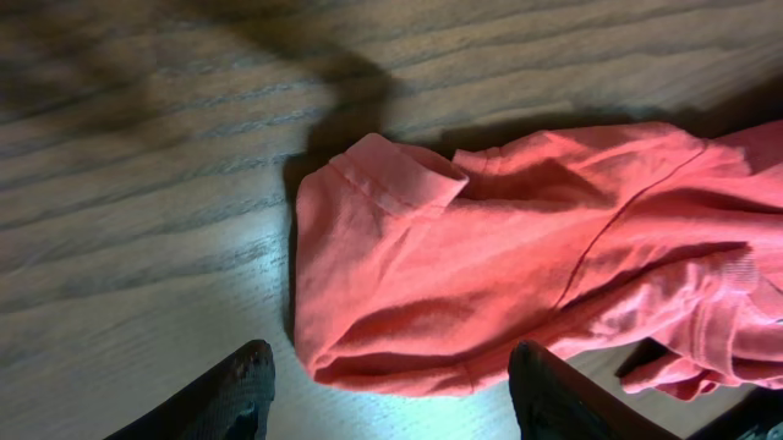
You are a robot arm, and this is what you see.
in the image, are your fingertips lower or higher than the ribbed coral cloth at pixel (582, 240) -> Lower
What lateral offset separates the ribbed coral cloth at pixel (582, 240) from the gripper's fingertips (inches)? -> Right: 3.9 in
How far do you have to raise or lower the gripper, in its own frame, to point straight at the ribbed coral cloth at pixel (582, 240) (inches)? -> Down: 1.1 in
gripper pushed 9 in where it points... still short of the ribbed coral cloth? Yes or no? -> No
